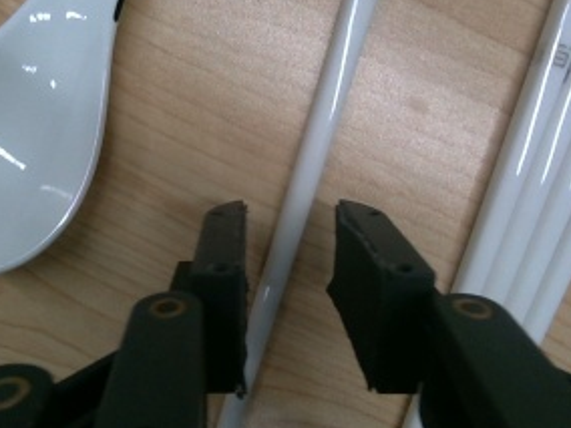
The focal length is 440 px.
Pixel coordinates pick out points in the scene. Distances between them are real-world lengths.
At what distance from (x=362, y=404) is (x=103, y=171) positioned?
96mm

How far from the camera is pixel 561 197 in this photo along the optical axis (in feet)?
0.379

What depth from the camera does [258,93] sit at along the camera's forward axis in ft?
0.364

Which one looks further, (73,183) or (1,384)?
(73,183)

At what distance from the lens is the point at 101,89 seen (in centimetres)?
9.7

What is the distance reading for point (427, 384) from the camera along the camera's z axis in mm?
74

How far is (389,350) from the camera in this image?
3.02 inches

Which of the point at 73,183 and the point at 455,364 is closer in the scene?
the point at 455,364

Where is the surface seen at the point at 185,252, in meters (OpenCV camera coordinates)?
(-0.027, 0.010, 0.115)

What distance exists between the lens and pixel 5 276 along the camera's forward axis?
11.2 cm

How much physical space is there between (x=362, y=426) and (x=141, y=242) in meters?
0.082

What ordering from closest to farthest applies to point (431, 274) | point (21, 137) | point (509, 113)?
point (431, 274), point (21, 137), point (509, 113)

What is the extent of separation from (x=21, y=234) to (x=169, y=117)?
45 mm

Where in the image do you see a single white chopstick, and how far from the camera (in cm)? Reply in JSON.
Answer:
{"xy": [320, 139], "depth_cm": 11.4}

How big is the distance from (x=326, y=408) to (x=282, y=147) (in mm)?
75

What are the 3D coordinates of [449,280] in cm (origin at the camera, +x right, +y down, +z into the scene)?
(4.4, 1.8, 12.3)

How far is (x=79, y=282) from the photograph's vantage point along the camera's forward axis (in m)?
0.114

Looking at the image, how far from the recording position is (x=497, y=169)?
0.380 ft
